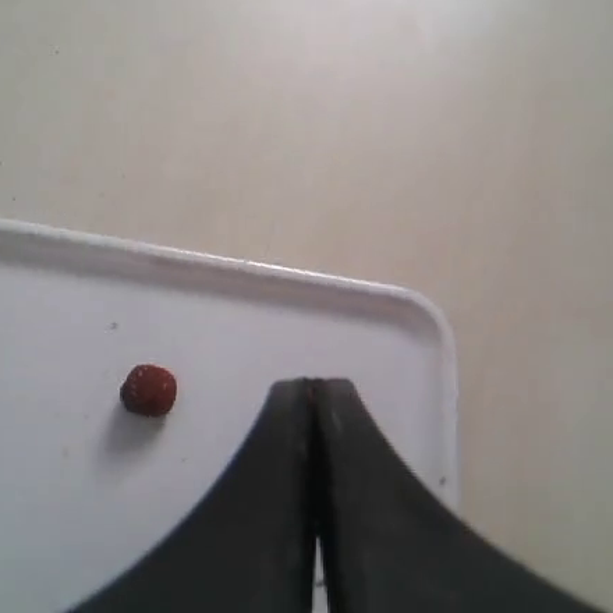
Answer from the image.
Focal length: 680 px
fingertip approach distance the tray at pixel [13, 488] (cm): 14
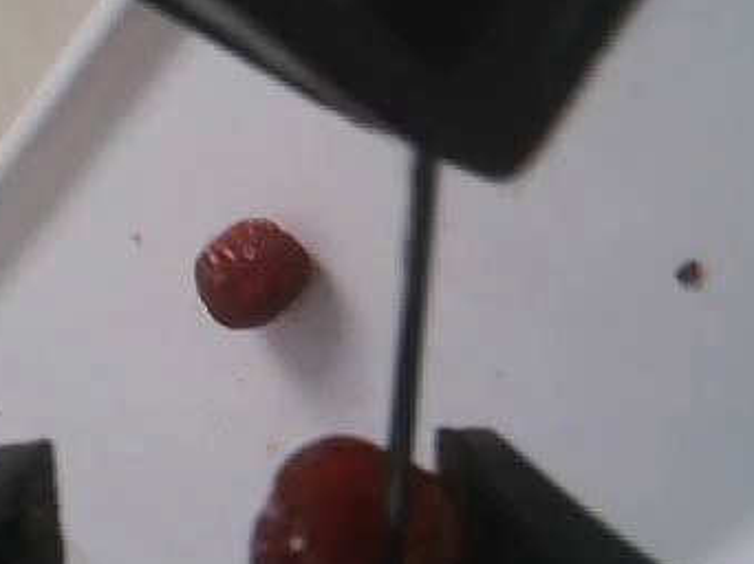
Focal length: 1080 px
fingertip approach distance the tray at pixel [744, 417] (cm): 9
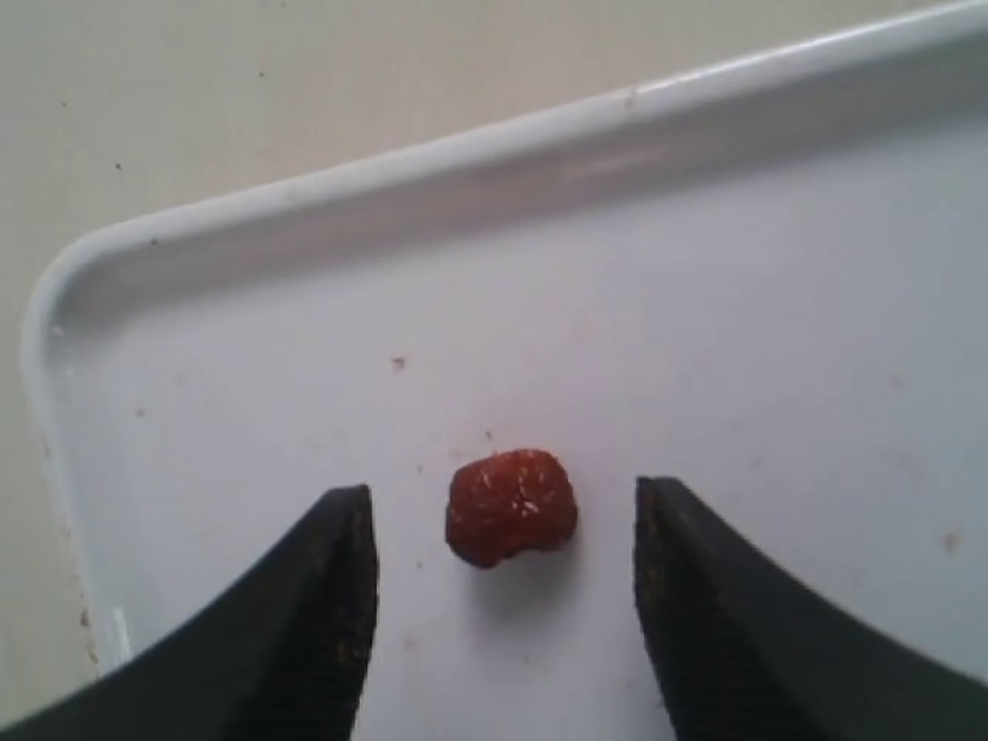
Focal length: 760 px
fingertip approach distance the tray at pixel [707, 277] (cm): 3
